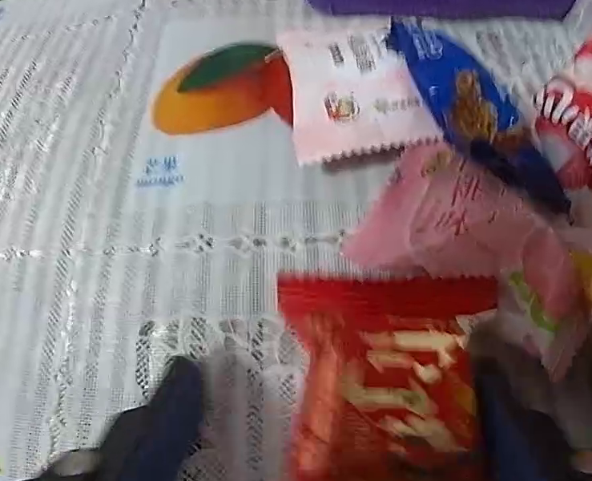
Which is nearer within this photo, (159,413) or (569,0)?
(159,413)

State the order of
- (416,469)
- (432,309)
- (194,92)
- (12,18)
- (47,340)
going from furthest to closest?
(12,18), (194,92), (47,340), (432,309), (416,469)

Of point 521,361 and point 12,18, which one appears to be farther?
point 12,18

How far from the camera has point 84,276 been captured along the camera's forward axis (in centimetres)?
14.0

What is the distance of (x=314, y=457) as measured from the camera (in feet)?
0.304

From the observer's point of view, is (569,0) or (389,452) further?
(569,0)

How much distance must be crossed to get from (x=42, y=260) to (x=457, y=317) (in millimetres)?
124

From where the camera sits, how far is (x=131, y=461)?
79mm

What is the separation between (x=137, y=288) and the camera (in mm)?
138

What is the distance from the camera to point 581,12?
174mm

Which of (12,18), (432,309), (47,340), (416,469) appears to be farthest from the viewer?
(12,18)

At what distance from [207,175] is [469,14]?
13.1 centimetres

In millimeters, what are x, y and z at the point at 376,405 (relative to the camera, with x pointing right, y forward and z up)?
(16, 95, -33)

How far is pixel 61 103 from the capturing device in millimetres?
176

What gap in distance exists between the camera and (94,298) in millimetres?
137

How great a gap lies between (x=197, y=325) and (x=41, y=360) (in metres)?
0.049

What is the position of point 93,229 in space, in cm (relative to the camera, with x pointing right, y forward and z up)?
(-6.5, 14.8, 0.3)

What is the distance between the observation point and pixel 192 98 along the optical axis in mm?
172

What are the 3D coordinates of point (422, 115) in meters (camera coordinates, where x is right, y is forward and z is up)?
(0.038, 0.141, 0.038)

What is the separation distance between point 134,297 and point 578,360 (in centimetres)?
12.6

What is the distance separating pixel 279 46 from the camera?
183mm

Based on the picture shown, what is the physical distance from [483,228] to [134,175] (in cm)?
11.0

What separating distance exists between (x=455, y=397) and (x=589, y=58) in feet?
0.375
